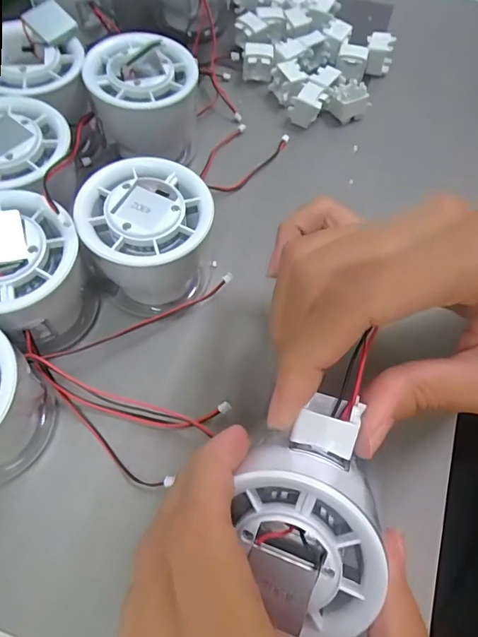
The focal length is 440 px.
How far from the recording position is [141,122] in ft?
0.748

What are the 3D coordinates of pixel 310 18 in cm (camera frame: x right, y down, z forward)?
(5.0, -21.1, 30.8)

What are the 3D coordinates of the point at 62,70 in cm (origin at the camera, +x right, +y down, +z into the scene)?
(-9.4, -13.2, 23.3)

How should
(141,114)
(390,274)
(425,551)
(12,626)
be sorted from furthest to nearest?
1. (141,114)
2. (425,551)
3. (12,626)
4. (390,274)

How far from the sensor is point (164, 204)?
188 millimetres

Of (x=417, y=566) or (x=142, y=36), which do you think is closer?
(x=417, y=566)

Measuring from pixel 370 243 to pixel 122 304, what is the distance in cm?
13.2

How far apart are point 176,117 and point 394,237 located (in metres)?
0.144

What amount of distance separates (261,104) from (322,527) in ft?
0.882

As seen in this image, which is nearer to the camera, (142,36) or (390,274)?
(390,274)

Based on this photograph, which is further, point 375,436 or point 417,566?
point 417,566

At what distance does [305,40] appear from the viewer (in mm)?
296

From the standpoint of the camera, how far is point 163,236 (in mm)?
182

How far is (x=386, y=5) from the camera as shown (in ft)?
1.175

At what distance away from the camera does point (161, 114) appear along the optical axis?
223mm

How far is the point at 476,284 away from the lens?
0.411 feet

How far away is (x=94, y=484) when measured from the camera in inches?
7.35

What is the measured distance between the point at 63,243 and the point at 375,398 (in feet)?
0.442

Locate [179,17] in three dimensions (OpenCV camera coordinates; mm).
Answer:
(-42, -214, 312)

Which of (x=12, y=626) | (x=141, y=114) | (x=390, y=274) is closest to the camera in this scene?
(x=390, y=274)

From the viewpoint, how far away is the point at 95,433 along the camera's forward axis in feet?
0.641

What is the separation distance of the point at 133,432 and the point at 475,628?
11.83 inches

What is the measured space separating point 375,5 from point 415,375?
0.353m
